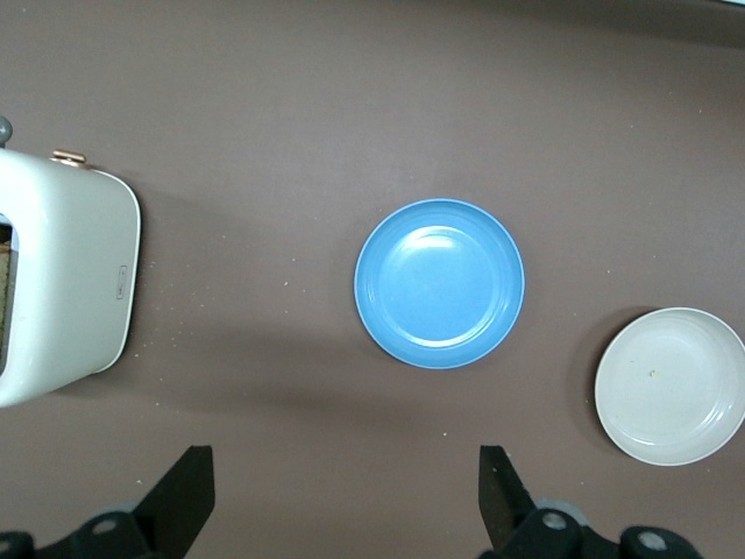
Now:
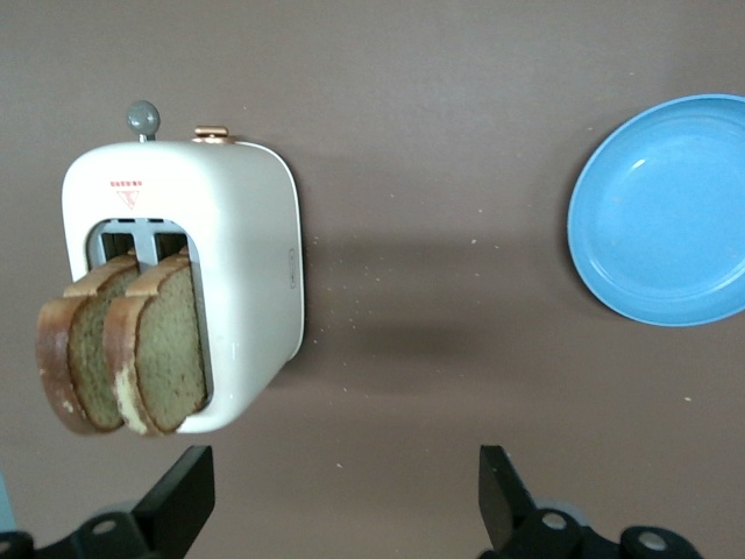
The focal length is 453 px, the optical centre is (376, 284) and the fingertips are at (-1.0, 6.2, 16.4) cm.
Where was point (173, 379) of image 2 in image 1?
out of view
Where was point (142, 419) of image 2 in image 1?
out of view
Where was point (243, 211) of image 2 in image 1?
[74, 220]
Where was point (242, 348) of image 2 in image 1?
[46, 333]
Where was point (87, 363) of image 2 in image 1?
out of view
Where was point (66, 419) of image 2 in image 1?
out of view
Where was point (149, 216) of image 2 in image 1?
out of view
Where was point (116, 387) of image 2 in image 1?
out of view
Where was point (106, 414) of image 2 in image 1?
out of view
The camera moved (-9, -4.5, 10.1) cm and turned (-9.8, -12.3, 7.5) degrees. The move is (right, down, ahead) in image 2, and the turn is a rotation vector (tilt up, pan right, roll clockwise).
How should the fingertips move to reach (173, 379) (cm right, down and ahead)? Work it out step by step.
Match in image 1: out of view, so can't triangulate
Depth by eye ≈ 30.1 cm
Right of the camera = (x - centre x) * depth / focal length = (173 - 376) * 30.1 / 453 = -13.5 cm
Down from the camera = (y - centre y) * depth / focal length = (379 - 284) * 30.1 / 453 = 6.3 cm
From the fingertips = (right, down, depth) - fingertips = (-13.5, 6.3, 30.1) - (-1.0, 6.2, 16.4) = (-12.5, 0.1, 13.7) cm
Would closing now pinch that exact spot? no
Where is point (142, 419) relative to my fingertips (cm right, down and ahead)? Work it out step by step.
Match in image 1: out of view, so can't triangulate
Depth by eye ≈ 27.0 cm
Right of the camera ≈ -14.1 cm
Down from the camera ≈ 8.1 cm
From the fingertips = (right, down, depth) - fingertips = (-14.1, 8.1, 27.0) - (-1.0, 6.2, 16.4) = (-13.1, 1.9, 10.6) cm
Would closing now pinch that exact spot? no
